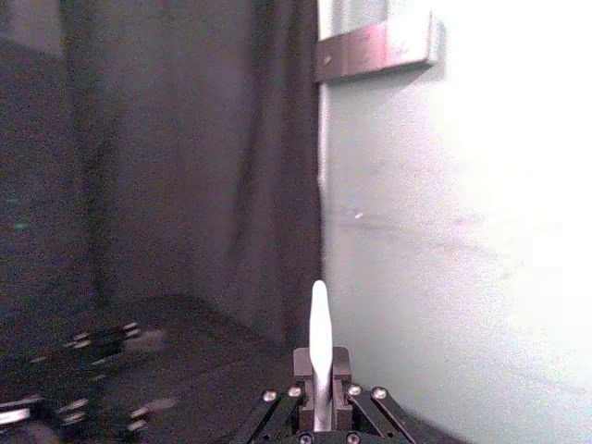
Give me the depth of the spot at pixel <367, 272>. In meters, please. ~0.800 meters
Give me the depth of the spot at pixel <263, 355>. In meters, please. ~0.552 meters
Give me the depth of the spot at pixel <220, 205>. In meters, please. ~0.792 meters
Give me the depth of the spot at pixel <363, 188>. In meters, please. ~0.785 meters
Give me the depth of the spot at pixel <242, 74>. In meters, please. ~0.756 meters
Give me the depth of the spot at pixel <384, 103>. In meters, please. ~0.729 meters
